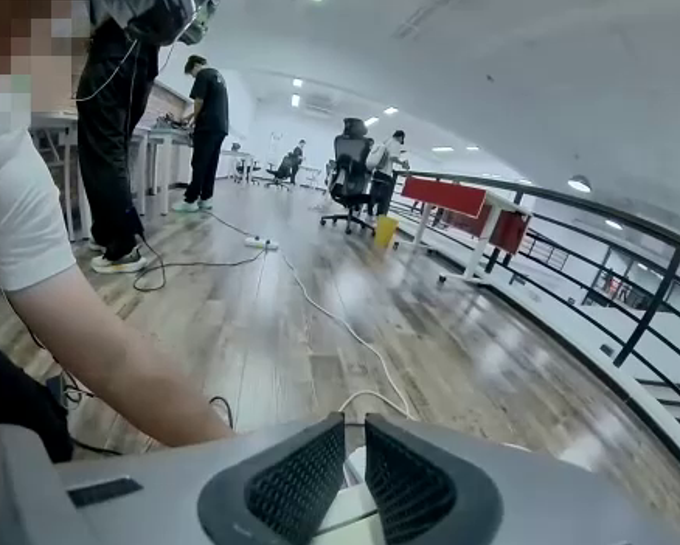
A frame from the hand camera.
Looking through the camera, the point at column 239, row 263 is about 879mm away.
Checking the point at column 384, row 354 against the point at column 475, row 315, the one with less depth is the point at column 384, row 354.
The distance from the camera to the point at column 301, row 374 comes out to 547mm.
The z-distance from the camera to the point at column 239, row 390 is 463mm.
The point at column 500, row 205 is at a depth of 1557mm.
